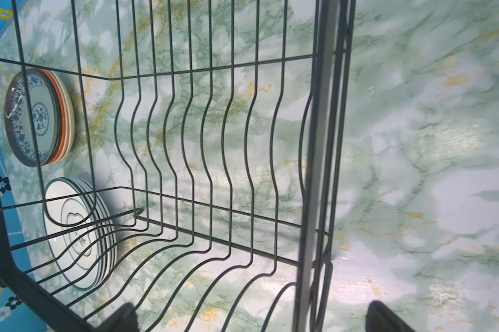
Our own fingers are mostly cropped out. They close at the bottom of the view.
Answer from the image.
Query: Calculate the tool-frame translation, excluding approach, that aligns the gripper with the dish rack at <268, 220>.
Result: 2.2 centimeters right, 5.4 centimeters down
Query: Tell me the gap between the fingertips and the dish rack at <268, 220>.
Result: 15.1 centimeters
